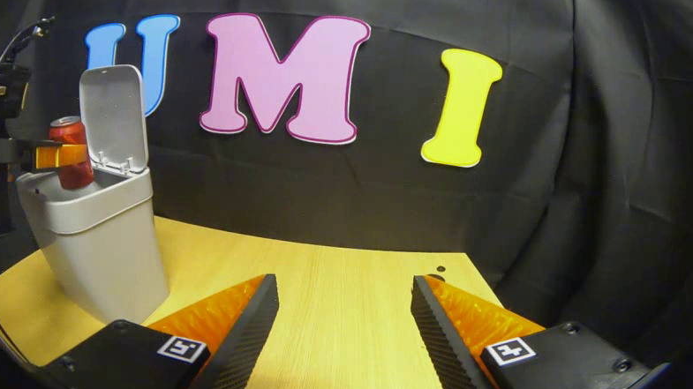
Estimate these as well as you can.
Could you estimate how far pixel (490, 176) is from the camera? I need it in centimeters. Pixel (490, 176) sits about 64.7 centimeters away.
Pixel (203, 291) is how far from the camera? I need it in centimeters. Somewhere near 48.3 centimeters.
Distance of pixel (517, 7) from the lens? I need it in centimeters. It's roughly 46.4 centimeters from the lens.
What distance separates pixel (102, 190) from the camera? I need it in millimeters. Its depth is about 266 millimeters.
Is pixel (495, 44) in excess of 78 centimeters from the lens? no
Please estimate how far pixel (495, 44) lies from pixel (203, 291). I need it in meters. Around 0.895 meters, point to point.
